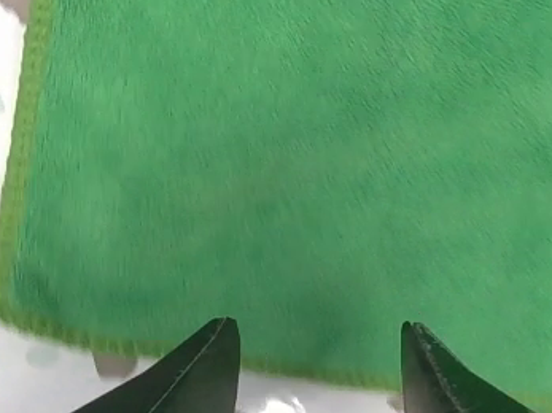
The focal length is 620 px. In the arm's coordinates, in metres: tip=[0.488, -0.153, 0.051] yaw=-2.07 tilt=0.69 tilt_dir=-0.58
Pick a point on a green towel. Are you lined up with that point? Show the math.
Green towel: at (350, 89)
Spot straight below the gripper: (314, 297)
Offset right in the image: about 0.010 m
Offset up in the image: about 0.060 m
Image right, in the arm's axes = (cos(yaw), sin(yaw)) = (cos(-2.07), sin(-2.07)) = (-0.479, -0.878)
Image up, in the arm's axes = (-sin(yaw), cos(yaw)) = (0.878, -0.479)
Move = offset right * image right + offset up * image up = 0.010 * (-0.479, -0.878) + 0.060 * (0.878, -0.479) = (0.048, -0.038) m
Goal = tip + move = (0.488, -0.153) + (0.048, -0.038) = (0.536, -0.191) m
Distance to move = sqrt(0.048^2 + (-0.038)^2) = 0.061 m
Lined up (within 0.02 m)? 0.061 >= 0.02, so no
